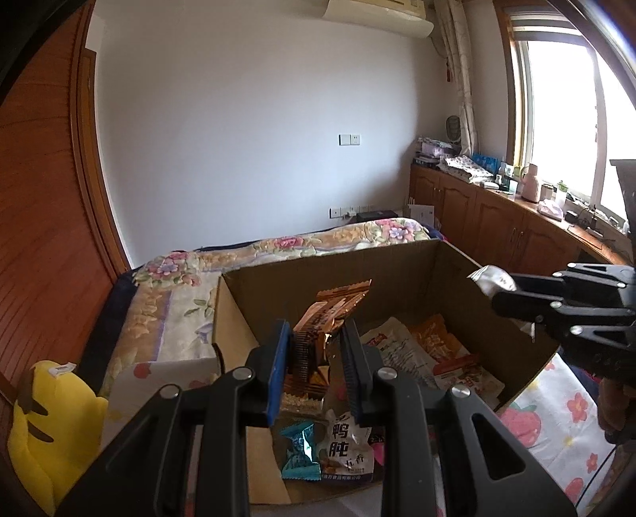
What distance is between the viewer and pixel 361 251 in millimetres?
288

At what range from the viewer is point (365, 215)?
195.3cm

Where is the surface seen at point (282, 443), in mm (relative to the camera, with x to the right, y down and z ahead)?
(-33, 178, 193)

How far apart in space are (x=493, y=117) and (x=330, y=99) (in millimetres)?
1243

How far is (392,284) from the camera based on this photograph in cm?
32.3

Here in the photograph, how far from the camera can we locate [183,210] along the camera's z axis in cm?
160.4

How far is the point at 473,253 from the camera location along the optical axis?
4.636 ft

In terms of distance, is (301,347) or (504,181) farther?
(504,181)

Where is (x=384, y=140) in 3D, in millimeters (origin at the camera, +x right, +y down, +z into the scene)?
(548, -973, 1715)

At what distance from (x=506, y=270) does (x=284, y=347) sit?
61.42 inches

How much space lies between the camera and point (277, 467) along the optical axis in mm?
165

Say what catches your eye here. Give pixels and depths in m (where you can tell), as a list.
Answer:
- white duck-snack pouch (346, 447): 0.172 m
- flowered sheet (556, 417)
- open cardboard box (397, 262): 0.309 m
- teal candy (300, 445): 0.181 m
- yellow plush toy (51, 422)

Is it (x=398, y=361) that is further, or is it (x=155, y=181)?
(x=155, y=181)

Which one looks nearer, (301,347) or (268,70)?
(301,347)

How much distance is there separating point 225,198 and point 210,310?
1153 millimetres

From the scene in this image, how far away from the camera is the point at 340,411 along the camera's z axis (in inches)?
8.62

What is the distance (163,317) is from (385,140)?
187.7cm

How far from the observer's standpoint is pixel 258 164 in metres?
1.598
